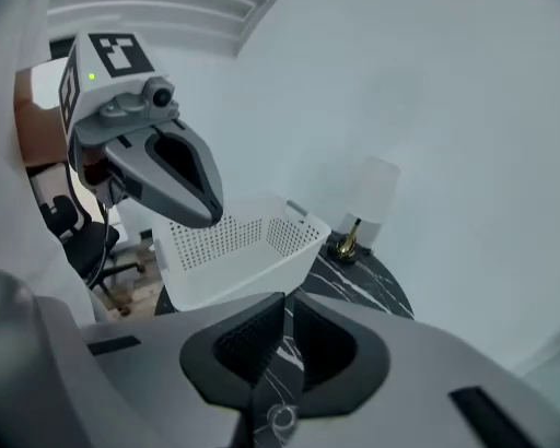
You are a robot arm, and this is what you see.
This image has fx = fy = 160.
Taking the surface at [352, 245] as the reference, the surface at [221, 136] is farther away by 37 cm.
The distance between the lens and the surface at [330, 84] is 55 cm.
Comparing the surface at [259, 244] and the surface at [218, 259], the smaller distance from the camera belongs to the surface at [218, 259].
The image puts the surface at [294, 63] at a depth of 62 cm.
